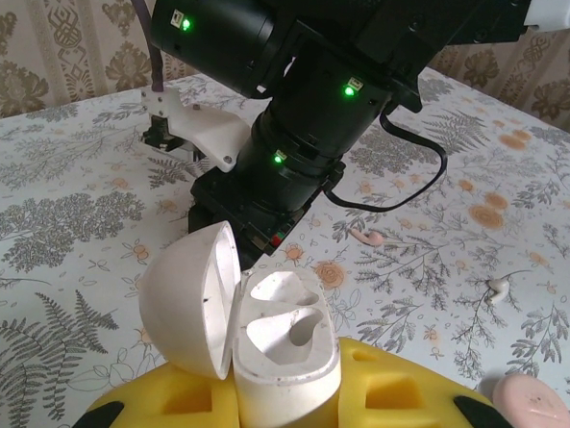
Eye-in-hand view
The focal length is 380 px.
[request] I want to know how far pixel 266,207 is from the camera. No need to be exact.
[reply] Estimated at 10in.
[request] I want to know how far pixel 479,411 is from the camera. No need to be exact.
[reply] Estimated at 2in.
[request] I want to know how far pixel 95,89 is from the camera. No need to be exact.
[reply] Estimated at 20in.
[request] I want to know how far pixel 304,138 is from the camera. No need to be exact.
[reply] Estimated at 8in.
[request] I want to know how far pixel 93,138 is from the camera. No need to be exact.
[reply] Estimated at 17in.
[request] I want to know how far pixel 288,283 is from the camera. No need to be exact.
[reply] Estimated at 4in.
